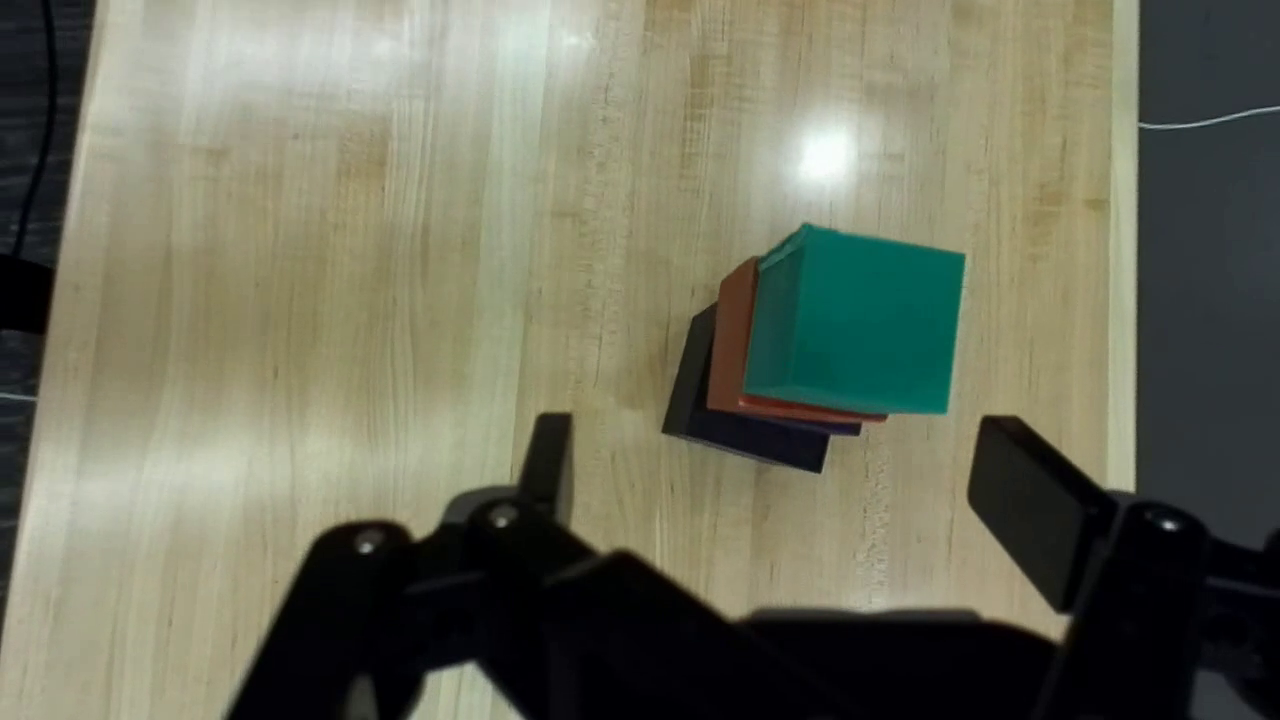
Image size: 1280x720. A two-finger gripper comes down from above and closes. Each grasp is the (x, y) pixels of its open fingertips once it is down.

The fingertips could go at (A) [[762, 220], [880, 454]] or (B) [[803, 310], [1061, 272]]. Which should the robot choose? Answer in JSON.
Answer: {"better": "A", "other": "finger_hits_object"}

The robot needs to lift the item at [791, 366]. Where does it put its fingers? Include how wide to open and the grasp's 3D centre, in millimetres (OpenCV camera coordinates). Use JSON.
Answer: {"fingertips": [[824, 470], [851, 202]], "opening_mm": 83, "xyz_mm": [60, -8, 223]}

